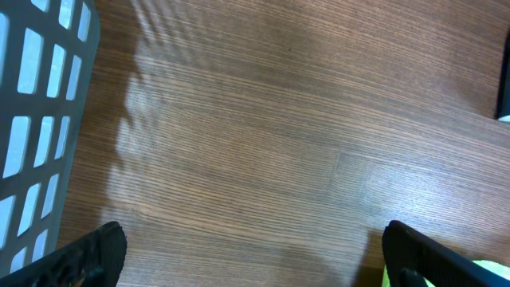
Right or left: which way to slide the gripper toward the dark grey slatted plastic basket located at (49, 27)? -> left
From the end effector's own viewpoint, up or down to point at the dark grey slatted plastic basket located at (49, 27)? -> up
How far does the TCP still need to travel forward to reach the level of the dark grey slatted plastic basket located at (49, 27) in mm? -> 73
